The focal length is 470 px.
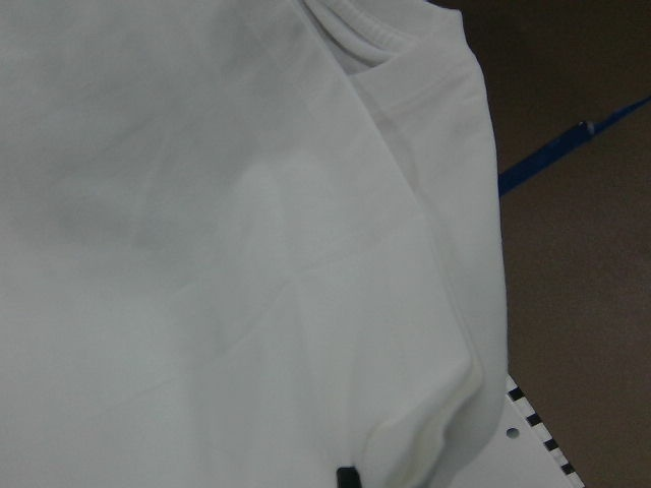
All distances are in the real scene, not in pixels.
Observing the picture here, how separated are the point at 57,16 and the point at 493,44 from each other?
0.722 feet

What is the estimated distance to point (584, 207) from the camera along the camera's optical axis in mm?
242

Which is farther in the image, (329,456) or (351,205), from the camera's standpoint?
(351,205)

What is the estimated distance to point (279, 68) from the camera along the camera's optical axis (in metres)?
0.24

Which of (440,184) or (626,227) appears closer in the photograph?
(440,184)

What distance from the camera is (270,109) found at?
0.24m

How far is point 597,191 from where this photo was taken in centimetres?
23.9

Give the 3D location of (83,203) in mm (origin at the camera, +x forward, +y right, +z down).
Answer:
(260, -134, -21)

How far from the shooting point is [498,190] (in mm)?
242

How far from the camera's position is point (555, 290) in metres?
0.25

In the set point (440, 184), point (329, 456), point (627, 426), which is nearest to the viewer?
point (329, 456)

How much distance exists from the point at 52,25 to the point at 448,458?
276 millimetres

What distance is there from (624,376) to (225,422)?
0.22 metres

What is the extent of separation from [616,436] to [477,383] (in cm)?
14.8

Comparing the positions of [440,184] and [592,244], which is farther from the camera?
[592,244]

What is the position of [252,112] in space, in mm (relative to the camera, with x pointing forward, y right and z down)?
(243, -38, -67)

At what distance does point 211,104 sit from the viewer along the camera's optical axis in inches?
9.59

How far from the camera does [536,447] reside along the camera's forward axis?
0.882 ft

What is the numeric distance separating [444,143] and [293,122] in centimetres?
7.5

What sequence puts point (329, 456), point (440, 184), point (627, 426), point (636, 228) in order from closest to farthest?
point (329, 456), point (440, 184), point (636, 228), point (627, 426)

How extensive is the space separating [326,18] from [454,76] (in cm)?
6.8

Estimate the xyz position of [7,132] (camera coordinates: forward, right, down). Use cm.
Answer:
(25.5, -17.4, -6.0)

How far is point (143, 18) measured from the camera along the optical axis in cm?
23.6
